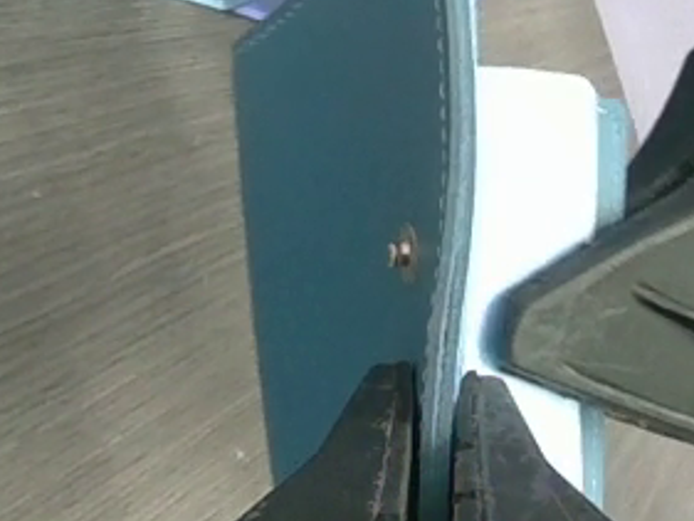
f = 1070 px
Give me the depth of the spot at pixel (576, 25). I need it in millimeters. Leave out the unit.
699
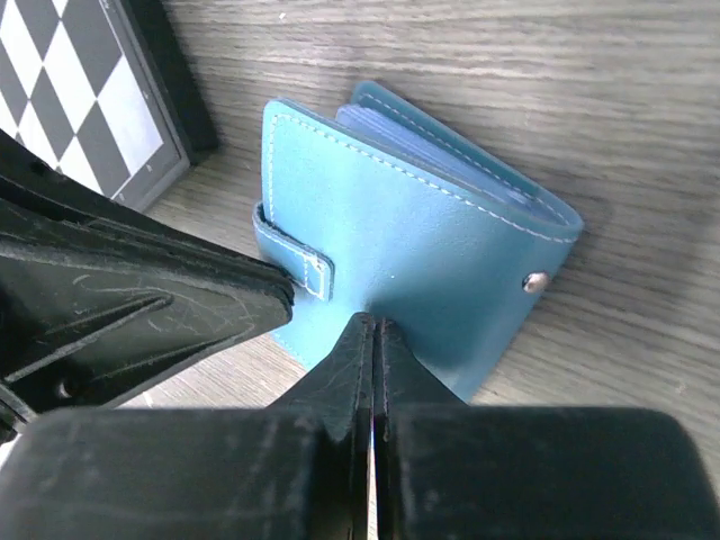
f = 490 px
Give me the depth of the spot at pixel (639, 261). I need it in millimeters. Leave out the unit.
106
